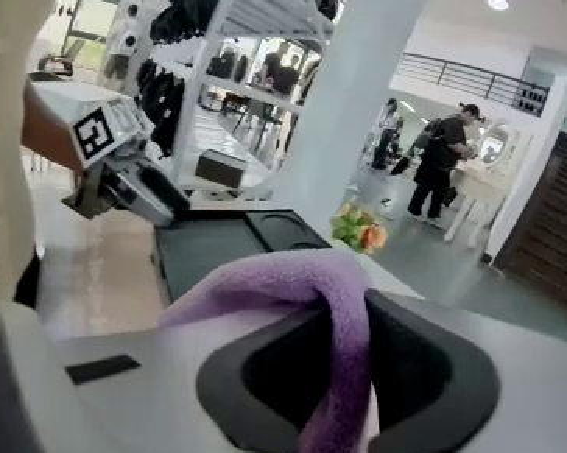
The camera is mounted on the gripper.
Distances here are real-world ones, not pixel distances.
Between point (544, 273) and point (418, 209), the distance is 1.64m.
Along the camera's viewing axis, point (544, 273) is 1.54m out.
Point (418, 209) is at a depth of 2.45m.
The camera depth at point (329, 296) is 0.09m.
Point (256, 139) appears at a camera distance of 3.31m.
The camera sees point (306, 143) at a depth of 0.92m.
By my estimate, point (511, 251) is 1.62m from the camera.
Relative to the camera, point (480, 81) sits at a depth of 3.50m.
